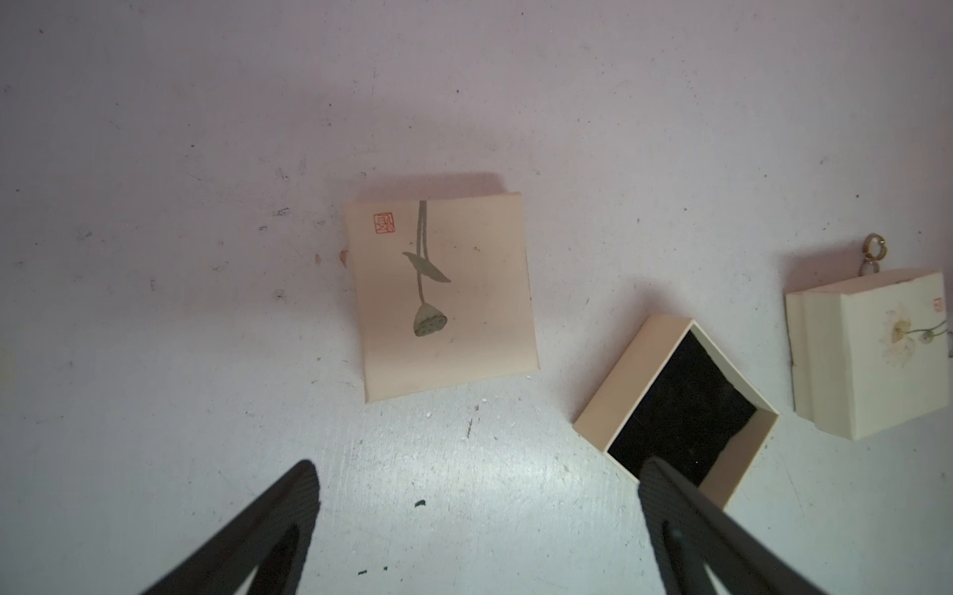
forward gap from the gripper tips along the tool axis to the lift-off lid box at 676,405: 3.1 in
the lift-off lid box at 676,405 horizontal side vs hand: Right
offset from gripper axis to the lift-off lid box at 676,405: Right by 4.4 in, then down by 2.0 in
